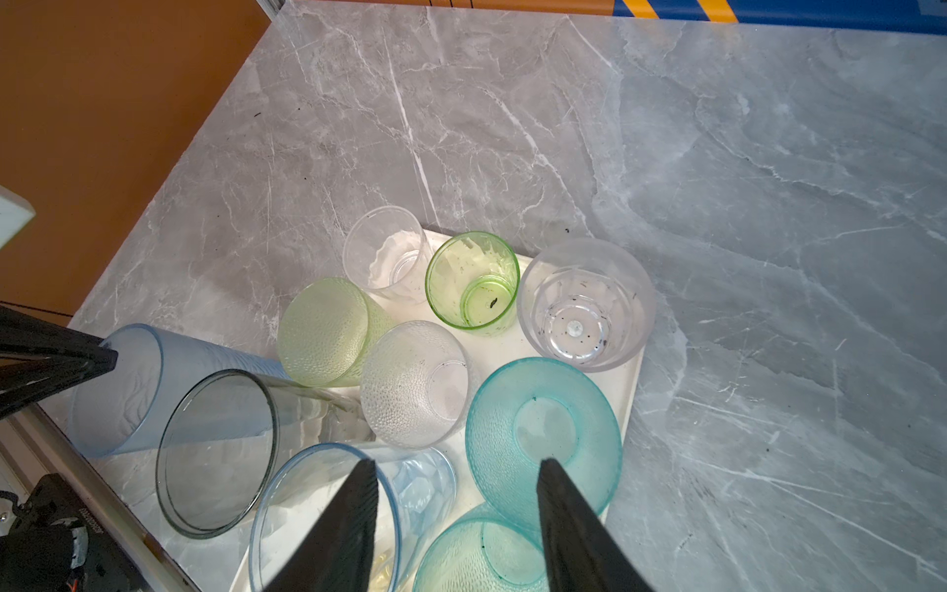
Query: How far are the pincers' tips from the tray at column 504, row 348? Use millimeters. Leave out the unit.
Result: 215
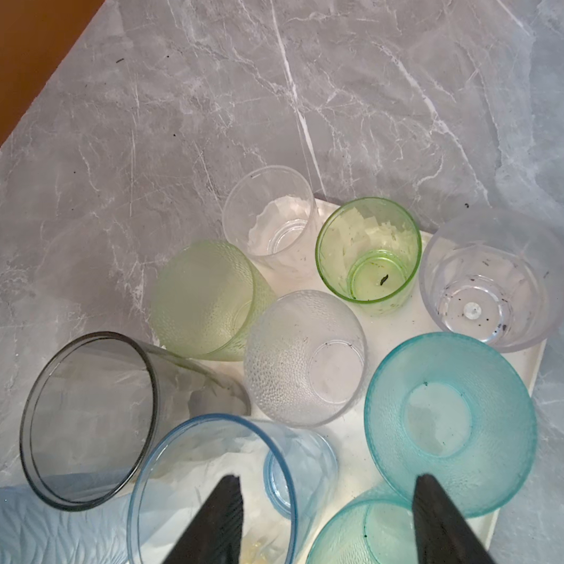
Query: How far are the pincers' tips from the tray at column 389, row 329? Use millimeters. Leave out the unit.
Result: 217
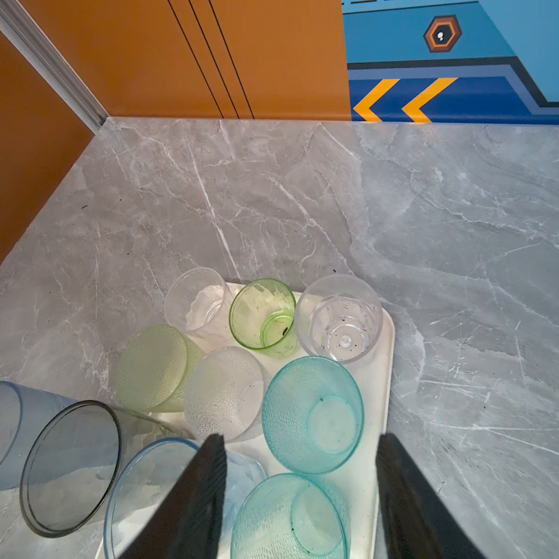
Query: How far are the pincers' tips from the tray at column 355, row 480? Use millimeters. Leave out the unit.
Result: 264
